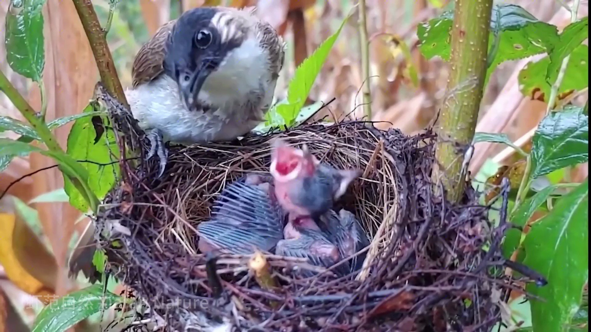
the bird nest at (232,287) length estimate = 114 millimetres.
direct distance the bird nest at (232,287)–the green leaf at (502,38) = 112 millimetres.
